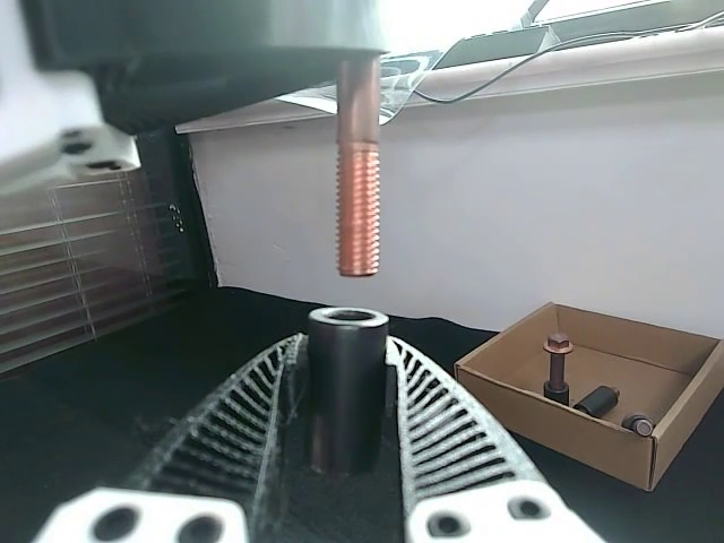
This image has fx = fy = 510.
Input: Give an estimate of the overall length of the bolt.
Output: 0.051 metres
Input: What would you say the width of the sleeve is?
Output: 0.019 metres
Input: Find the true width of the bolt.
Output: 0.010 metres
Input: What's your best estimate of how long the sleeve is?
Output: 0.042 metres
